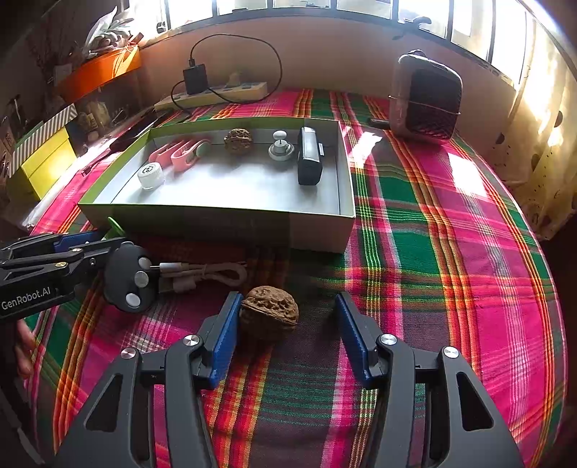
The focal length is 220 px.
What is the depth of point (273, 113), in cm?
31.2
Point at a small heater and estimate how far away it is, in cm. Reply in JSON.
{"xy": [427, 90], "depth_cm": 19.5}
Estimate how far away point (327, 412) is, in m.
0.086
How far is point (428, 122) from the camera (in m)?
0.230
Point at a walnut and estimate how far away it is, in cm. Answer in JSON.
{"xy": [269, 311], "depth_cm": 10.2}
